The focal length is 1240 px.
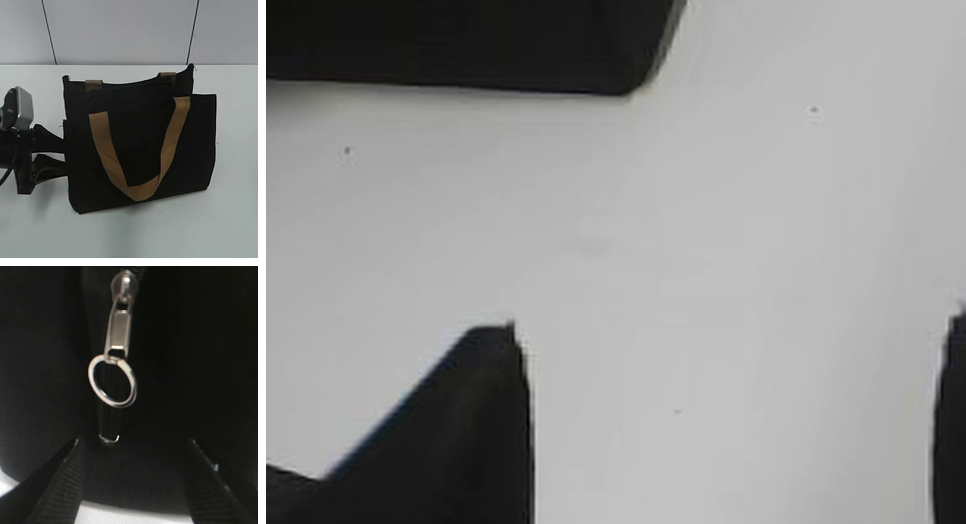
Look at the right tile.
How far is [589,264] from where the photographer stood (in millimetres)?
401

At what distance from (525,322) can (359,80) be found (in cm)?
10.1

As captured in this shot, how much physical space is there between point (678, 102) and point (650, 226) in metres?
0.045

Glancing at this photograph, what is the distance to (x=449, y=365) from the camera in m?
0.109

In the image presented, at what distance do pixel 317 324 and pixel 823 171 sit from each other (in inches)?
6.61

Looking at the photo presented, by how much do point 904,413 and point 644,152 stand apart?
0.391 feet

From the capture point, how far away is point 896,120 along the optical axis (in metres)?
0.399

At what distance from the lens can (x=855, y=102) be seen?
0.403 metres

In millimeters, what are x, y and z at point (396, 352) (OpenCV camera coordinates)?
(-68, 28, 403)

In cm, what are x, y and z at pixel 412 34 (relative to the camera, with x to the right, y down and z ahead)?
(-6.3, -7.1, 39.3)

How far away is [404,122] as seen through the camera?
1.406 ft

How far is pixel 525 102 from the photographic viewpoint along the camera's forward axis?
42.4cm

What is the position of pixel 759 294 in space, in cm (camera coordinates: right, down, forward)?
(4.5, 1.0, 38.8)

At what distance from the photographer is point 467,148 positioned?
1.383ft

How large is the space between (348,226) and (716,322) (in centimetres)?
12.6

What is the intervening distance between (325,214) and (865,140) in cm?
17.9

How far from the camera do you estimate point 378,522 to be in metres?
0.087

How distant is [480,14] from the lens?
0.379 m
